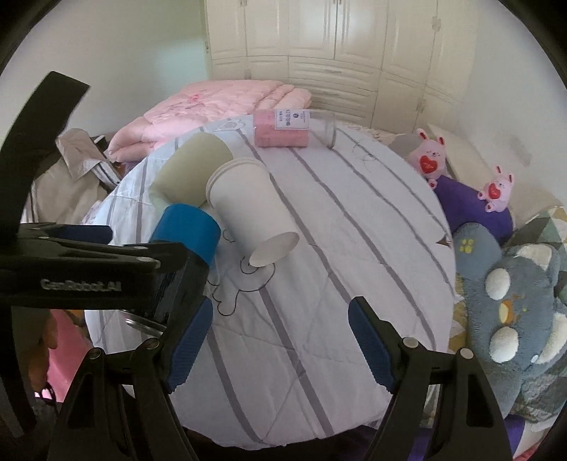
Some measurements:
Which lies at the greater depth: the surface at (213, 89) or the blue cup at (188, 234)?
the surface at (213, 89)
From this vantage point, how far off is the surface at (207, 345)? No need to be exact. Say it as you would aloud.
one hundred sixty-five millimetres
Estimate the real-world distance between the surface at (355, 253) and the blue cup at (188, 234). No need to be exact. Say it as you would aloud.
one hundred sixty-three millimetres
Depth order question: does the surface at (456, 319) come after the surface at (281, 379) going away from the camera? Write 1 for yes and 0 for no.
1
Compute the depth of the surface at (143, 272) in camera coordinates. No need to be exact. Say it as you would aloud.
eighty-six millimetres
